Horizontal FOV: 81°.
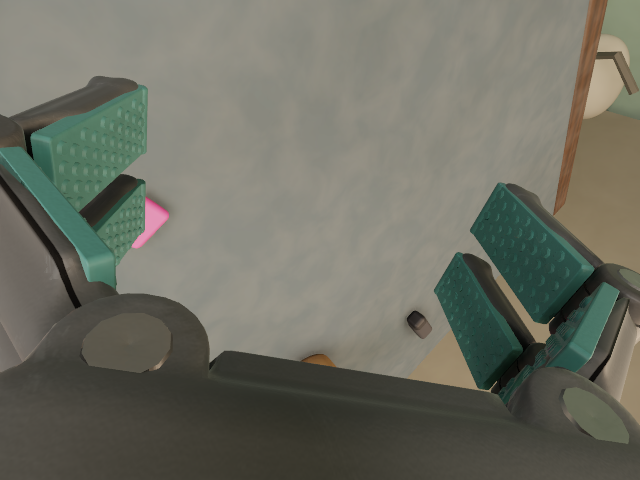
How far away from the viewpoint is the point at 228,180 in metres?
0.311

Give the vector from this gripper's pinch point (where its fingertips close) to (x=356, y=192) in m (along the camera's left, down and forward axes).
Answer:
(-0.043, -0.043, 0.296)

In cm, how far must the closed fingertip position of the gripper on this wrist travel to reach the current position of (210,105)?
18.1

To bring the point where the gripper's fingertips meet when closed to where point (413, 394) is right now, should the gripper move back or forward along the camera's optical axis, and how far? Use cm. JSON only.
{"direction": "back", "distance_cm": 8.2}

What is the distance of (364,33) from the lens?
316mm

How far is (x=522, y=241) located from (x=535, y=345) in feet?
0.098

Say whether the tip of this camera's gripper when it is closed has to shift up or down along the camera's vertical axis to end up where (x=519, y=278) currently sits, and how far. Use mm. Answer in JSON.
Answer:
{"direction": "down", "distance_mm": 23}

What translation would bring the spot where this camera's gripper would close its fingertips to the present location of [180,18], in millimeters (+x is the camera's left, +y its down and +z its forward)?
(84, -124, 99)

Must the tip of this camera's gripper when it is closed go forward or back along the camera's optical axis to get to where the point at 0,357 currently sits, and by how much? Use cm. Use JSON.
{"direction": "back", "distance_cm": 5.8}

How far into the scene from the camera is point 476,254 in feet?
2.580

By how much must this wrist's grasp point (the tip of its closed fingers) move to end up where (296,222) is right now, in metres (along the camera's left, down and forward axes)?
(0.023, -0.007, 0.261)

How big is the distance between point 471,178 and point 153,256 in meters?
0.480

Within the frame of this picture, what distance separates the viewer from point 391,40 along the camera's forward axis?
0.338 m

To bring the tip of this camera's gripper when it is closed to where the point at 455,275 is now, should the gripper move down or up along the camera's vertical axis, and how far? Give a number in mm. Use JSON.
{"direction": "down", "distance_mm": 25}

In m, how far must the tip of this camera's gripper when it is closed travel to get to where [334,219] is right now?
0.299

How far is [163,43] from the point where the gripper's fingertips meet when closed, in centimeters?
17.7

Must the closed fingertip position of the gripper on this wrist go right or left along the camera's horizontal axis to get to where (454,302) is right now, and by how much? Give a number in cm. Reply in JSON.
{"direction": "right", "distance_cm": 5.0}

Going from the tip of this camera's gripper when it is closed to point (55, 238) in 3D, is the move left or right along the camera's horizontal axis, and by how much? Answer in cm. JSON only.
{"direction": "left", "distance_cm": 3.3}

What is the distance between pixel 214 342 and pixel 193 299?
0.078m

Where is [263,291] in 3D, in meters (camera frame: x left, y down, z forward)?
(0.064, 0.058, 0.417)
